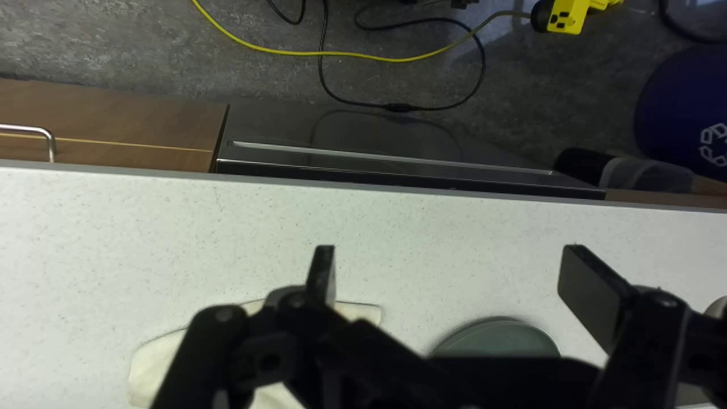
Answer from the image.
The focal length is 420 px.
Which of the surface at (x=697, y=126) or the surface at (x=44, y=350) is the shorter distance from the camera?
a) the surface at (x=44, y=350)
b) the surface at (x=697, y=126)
a)
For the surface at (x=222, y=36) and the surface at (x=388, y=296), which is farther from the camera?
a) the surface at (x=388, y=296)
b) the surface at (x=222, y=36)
b)
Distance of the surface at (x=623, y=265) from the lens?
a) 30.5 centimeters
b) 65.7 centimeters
b)
